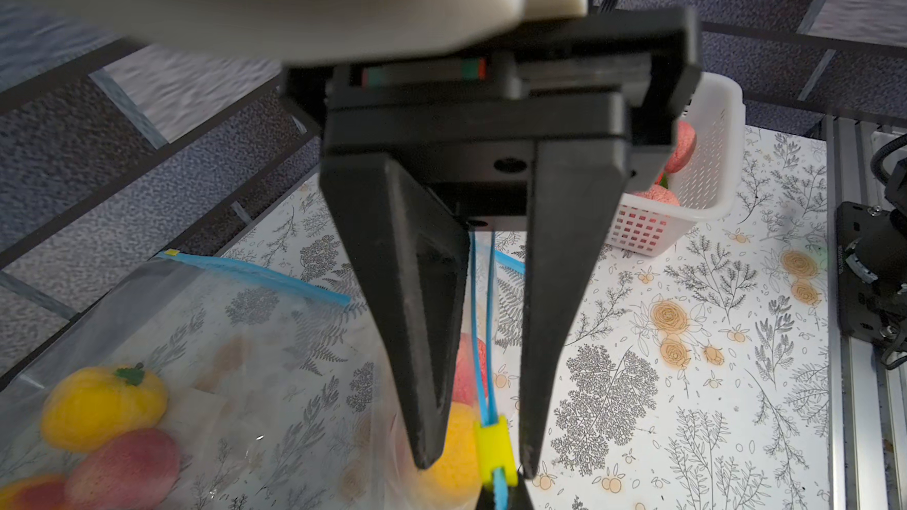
(1) If someone said the camera shows the peach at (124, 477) on the gripper's right, would you disagree or agree?
A. disagree
B. agree
Solution: A
(2) Which direction, right or left, do you sweep the peach to get it farther from the gripper, as the camera sees it?
A. left
B. right
Solution: A
